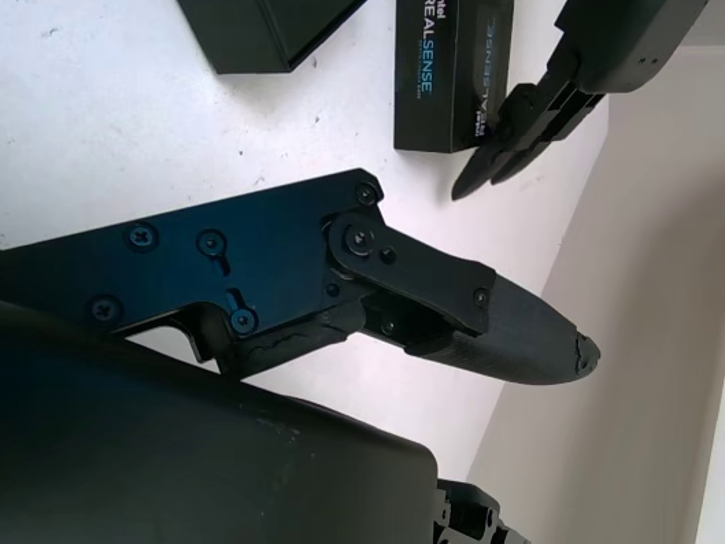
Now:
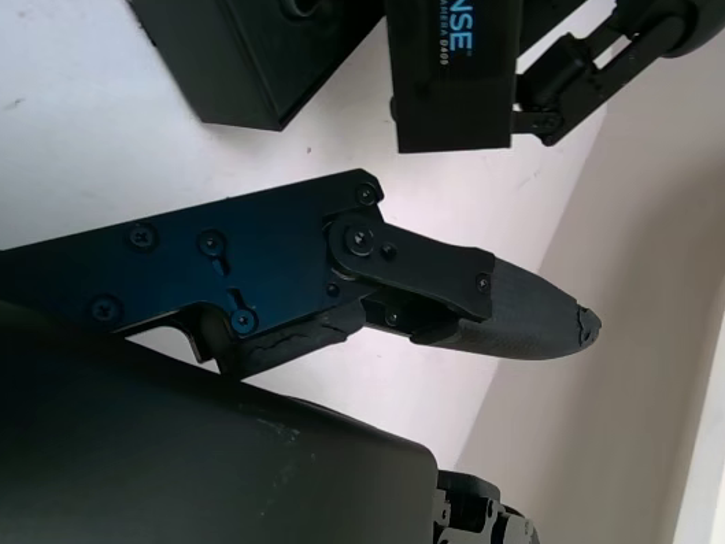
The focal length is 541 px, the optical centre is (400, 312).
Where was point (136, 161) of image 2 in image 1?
[154, 102]
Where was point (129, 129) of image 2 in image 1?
[148, 70]
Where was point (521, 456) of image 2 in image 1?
[535, 472]
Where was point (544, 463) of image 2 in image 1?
[559, 478]
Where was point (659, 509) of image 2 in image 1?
[679, 522]
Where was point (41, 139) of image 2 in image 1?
[67, 66]
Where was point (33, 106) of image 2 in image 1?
[61, 34]
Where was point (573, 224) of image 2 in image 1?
[580, 240]
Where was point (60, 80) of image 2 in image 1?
[86, 13]
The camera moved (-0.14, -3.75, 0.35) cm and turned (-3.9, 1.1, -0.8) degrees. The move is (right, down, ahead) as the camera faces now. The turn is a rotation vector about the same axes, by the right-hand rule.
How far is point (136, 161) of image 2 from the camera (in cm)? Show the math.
In image 1: (154, 102)
Lens distortion: small
With the camera's turn undone = (154, 102) rotated by (3.9, -1.1, 0.8) degrees = (137, 53)
Parallax in y = 53 - 161 = -108 px
Pixels from centre = 53 - 312 = -259 px
Depth = (focal length · move down - pixels from centre · move ahead) / parallax = (541 · (-3.75) - (-259) · 0.35) / (-108) = (-2028.75 - (-90.65)) / (-108) = -1938.1 / (-108) = 17.9 cm
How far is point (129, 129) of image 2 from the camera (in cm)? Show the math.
In image 1: (148, 70)
Lens distortion: small
With the camera's turn undone = (148, 70) rotated by (3.9, -1.1, 0.8) degrees = (130, 18)
Parallax in y = 18 - 129 = -111 px
Pixels from centre = 18 - 312 = -294 px
Depth = (focal length · move down - pixels from centre · move ahead) / parallax = (541 · (-3.75) - (-294) · 0.35) / (-111) = (-2028.75 - (-102.9)) / (-111) = -1925.85 / (-111) = 17.3 cm
